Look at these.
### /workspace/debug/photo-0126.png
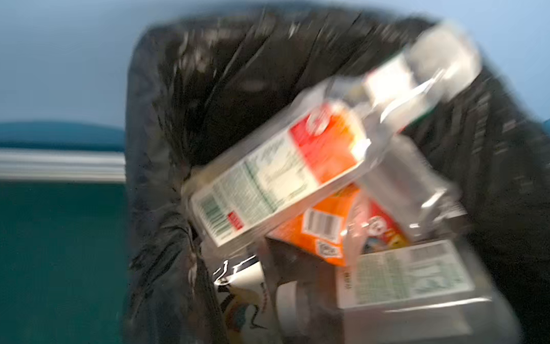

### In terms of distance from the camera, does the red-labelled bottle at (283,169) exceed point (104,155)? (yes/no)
no

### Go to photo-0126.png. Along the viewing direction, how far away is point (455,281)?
around 0.252 m

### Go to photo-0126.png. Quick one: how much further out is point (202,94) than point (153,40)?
around 0.042 m

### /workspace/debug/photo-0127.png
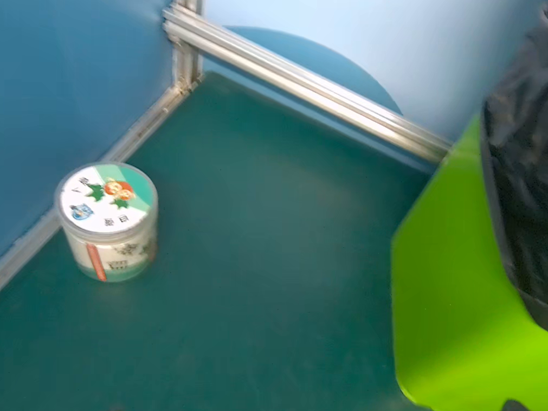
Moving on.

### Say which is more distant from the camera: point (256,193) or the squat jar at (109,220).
point (256,193)

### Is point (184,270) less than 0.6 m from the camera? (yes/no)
yes

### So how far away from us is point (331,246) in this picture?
around 0.475 m

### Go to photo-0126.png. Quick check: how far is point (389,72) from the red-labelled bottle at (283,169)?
around 0.104 m

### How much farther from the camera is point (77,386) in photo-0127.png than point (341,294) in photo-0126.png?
0.061 m

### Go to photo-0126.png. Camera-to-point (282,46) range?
around 0.279 m

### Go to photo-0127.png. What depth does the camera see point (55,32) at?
around 0.376 m

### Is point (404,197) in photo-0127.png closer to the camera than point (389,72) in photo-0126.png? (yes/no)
no

